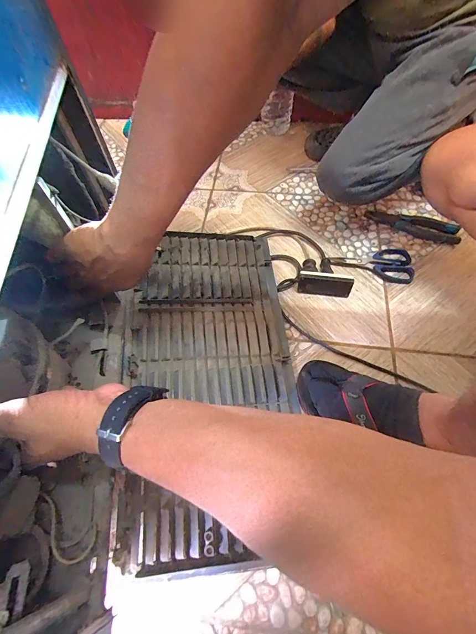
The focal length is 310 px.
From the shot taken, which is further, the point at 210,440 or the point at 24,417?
the point at 24,417

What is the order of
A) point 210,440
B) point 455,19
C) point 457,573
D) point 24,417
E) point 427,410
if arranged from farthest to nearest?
1. point 455,19
2. point 427,410
3. point 24,417
4. point 210,440
5. point 457,573

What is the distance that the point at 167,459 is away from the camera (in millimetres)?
214

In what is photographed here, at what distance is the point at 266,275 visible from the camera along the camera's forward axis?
0.613 m

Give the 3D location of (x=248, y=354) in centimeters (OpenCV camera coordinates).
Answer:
(1.8, 6.4, 52.8)

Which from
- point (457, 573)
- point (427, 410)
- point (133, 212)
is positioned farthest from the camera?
point (427, 410)

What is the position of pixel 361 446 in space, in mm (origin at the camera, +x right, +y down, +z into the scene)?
(73, 77, 184)

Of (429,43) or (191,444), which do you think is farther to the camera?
(429,43)

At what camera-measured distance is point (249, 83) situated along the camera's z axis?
22.2 cm

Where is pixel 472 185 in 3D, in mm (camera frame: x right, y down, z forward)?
(356, -199, 468)

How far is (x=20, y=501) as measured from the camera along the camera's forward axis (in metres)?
0.308

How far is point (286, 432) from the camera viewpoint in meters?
0.203

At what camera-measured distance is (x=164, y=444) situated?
219 mm

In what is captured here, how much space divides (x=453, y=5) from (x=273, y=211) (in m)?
0.425

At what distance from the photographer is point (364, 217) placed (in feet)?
2.353

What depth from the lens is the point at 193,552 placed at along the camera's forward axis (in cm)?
39.8

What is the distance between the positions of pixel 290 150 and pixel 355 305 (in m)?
0.519

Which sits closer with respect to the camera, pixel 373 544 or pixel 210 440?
pixel 373 544

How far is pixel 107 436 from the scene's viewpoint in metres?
0.234

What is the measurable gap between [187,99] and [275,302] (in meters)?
0.415

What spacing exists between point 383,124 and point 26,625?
760 mm

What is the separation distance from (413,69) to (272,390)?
569 millimetres

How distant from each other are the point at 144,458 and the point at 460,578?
0.185 meters
